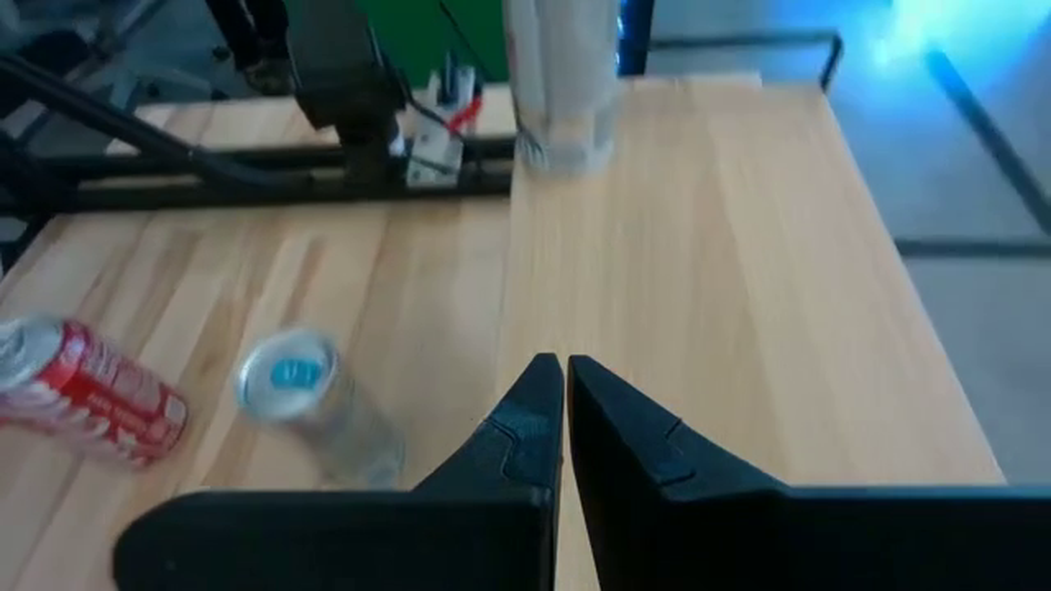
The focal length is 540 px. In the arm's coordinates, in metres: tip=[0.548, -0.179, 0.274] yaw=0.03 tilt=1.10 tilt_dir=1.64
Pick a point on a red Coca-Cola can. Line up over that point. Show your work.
Red Coca-Cola can: at (82, 394)
Spot straight below the gripper: (574, 556)
Offset right in the picture: about -0.288 m
Offset up in the picture: about 0.108 m
Picture right, in the arm's axes = (cos(yaw), sin(yaw)) = (cos(0.03), sin(0.03)) = (1.000, 0.030)
Picture up, in the arm's axes = (-sin(yaw), cos(yaw)) = (-0.030, 1.000)
Move = offset right * picture right + offset up * picture up = -0.288 * (1.000, 0.030) + 0.108 * (-0.030, 1.000) = (-0.291, 0.099) m
New position = tip + move = (0.548, -0.179) + (-0.291, 0.099) = (0.257, -0.080) m
Length of the move = sqrt((-0.291)^2 + 0.099^2) = 0.307 m
Lined up before moving (within 0.02 m)? 0.307 >= 0.02, so no
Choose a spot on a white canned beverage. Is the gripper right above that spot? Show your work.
White canned beverage: at (301, 394)
Spot straight below the gripper: (574, 556)
Offset right in the picture: about -0.129 m
Offset up in the picture: about 0.079 m
Picture right, in the arm's axes = (cos(yaw), sin(yaw)) = (cos(0.03), sin(0.03)) = (1.000, 0.030)
Picture up, in the arm's axes = (-sin(yaw), cos(yaw)) = (-0.030, 1.000)
Move = offset right * picture right + offset up * picture up = -0.129 * (1.000, 0.030) + 0.079 * (-0.030, 1.000) = (-0.131, 0.075) m
New position = tip + move = (0.548, -0.179) + (-0.131, 0.075) = (0.417, -0.104) m
Length of the move = sqrt((-0.131)^2 + 0.075^2) = 0.151 m
Lined up (within 0.02 m)? 0.151 >= 0.02, so no
